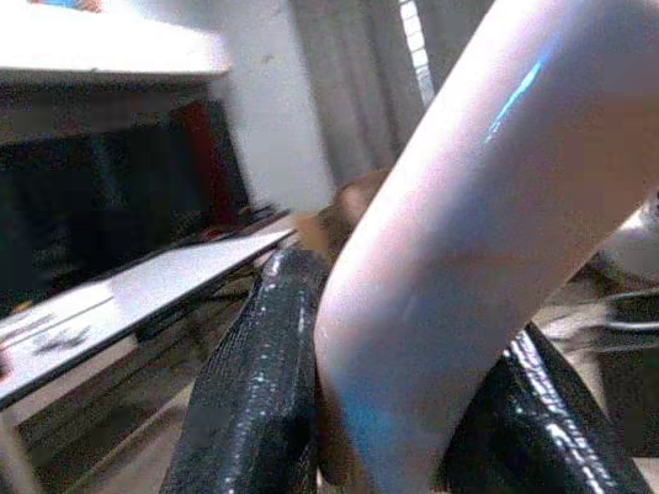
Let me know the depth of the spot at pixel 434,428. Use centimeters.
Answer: 6.3 centimeters
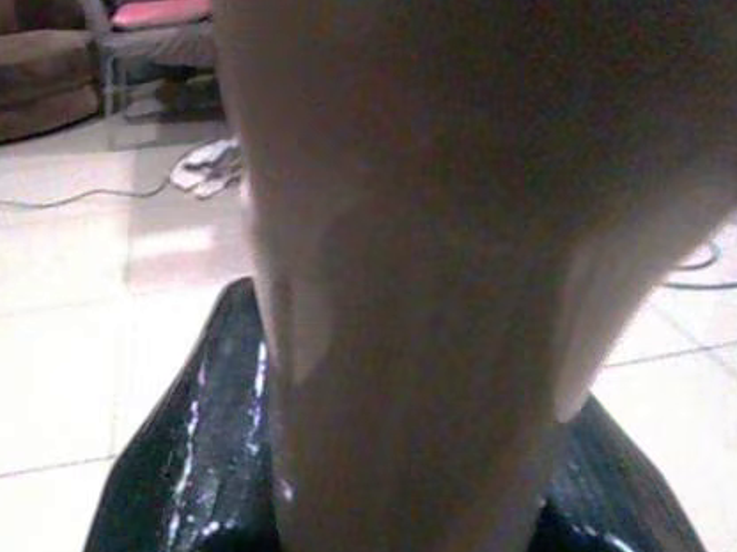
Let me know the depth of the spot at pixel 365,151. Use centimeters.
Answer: 5.6 centimeters
